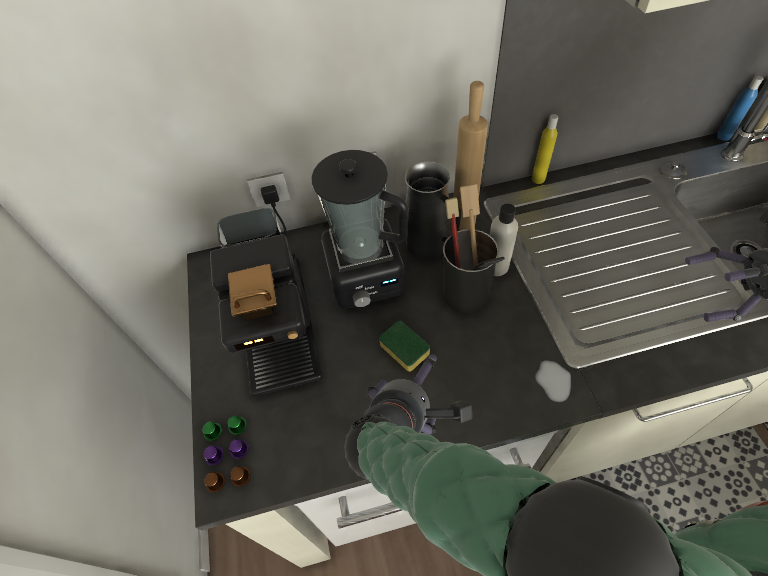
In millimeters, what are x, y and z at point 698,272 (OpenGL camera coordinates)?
(721, 36, -1147)

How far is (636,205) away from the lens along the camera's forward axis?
4.182 ft

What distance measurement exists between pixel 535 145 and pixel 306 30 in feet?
2.12

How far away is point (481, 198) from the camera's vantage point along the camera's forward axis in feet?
4.32

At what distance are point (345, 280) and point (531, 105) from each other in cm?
59.9

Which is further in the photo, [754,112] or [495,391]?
[754,112]

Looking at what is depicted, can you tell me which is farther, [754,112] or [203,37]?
[754,112]

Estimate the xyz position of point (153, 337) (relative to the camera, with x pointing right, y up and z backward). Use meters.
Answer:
(-0.698, -0.150, -1.515)

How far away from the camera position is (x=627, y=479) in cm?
170.9

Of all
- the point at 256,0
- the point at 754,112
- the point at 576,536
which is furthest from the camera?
the point at 754,112

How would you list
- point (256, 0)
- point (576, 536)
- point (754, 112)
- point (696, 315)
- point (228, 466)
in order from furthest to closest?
point (754, 112) → point (696, 315) → point (228, 466) → point (256, 0) → point (576, 536)

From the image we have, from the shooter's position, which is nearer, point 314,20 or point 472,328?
point 314,20

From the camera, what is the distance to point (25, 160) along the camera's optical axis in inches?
38.12

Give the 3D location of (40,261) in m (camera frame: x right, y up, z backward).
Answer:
(-0.770, 0.059, -1.122)

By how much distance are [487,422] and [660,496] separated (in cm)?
109.6

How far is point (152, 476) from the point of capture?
141.0 cm

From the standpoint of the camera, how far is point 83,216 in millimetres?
1105

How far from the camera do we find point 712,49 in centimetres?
116.5

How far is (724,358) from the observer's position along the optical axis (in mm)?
1019

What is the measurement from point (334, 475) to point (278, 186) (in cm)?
64.7

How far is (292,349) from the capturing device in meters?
1.07

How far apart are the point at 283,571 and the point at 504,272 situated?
121.9cm

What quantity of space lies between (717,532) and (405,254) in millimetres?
792
